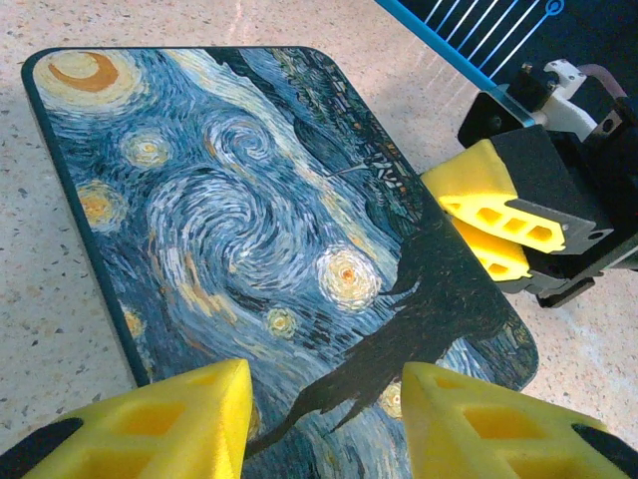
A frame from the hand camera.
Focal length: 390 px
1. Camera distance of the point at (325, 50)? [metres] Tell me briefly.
The point at (325, 50) appears at a camera distance of 0.350 metres.
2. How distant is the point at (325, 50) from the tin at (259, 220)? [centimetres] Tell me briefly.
Taking depth into account, the tin at (259, 220) and the point at (325, 50) are 27.8 centimetres apart.
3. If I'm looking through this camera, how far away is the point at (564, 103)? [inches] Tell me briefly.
The point at (564, 103) is at a depth of 8.6 inches.
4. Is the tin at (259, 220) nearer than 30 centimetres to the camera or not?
yep
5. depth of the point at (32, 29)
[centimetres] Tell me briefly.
The point at (32, 29) appears at a camera distance of 22.7 centimetres.
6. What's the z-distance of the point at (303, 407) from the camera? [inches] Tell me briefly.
The point at (303, 407) is at a depth of 4.1 inches.
